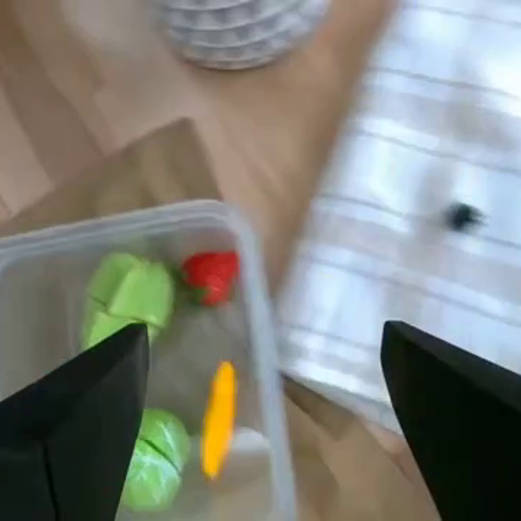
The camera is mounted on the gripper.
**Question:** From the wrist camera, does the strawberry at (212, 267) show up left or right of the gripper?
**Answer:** Measured against the claw, the strawberry at (212, 267) lies left.

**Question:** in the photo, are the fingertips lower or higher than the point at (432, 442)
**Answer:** In the photo, the fingertips appear higher than the point at (432, 442).

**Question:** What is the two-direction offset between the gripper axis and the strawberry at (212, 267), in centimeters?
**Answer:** Aligning the claw with the strawberry at (212, 267) in gripper coordinates takes 1.9 cm to the left and 4.0 cm down.

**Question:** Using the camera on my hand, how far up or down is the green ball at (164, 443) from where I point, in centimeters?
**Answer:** On the wrist cam picture, the green ball at (164, 443) is away from where the fingers aim, vertically, by 12.2 cm down.

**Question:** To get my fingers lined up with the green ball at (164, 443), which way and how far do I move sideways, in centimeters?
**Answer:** The left/right gap between the gripper fingers and the green ball at (164, 443) measures 4.4 cm to the left.

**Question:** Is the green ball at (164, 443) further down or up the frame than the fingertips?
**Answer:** The green ball at (164, 443) is further down in the frame.

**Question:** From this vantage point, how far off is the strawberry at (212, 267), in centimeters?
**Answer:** Along the camera's viewing axis, the strawberry at (212, 267) is 26.5 cm out.

